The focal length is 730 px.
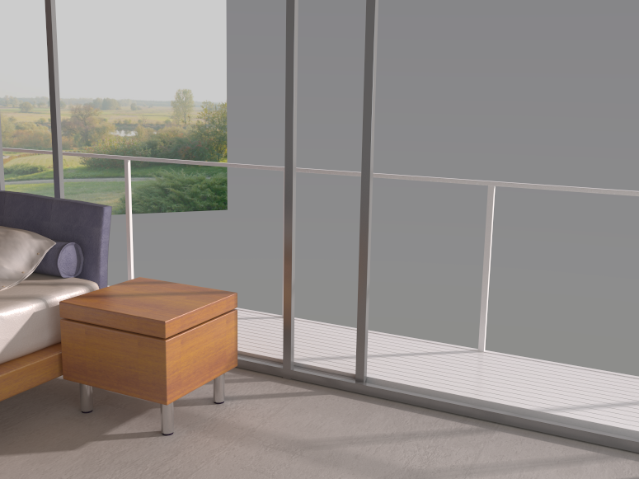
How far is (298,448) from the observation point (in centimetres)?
324

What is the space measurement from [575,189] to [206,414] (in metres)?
2.25

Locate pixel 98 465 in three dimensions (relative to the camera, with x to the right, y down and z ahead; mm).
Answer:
(-924, 945, 3074)

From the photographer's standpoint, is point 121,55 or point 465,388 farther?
point 121,55

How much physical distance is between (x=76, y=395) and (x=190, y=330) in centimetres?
88

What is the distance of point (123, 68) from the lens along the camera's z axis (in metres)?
23.1

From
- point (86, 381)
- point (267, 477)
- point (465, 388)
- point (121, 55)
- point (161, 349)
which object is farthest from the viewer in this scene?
point (121, 55)

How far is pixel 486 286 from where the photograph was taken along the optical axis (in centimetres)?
423

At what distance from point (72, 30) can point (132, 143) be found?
12.5 ft

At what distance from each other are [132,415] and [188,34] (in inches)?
855

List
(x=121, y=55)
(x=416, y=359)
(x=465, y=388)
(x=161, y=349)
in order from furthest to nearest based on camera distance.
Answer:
1. (x=121, y=55)
2. (x=416, y=359)
3. (x=465, y=388)
4. (x=161, y=349)

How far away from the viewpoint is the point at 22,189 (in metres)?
22.6

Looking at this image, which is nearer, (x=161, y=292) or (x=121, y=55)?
(x=161, y=292)

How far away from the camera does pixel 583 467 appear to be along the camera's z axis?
122 inches

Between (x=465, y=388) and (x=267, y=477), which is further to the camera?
(x=465, y=388)

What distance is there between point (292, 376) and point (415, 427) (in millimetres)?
832

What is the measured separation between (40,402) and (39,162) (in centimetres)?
2054

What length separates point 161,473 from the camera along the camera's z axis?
301 centimetres

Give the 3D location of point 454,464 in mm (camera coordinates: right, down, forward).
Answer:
(578, 962, 3122)

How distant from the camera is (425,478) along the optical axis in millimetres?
3004

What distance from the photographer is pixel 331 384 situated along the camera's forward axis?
3911 mm

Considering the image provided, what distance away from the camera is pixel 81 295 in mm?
3558

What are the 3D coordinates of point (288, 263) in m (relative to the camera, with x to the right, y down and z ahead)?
(-0.17, 0.13, 3.92)
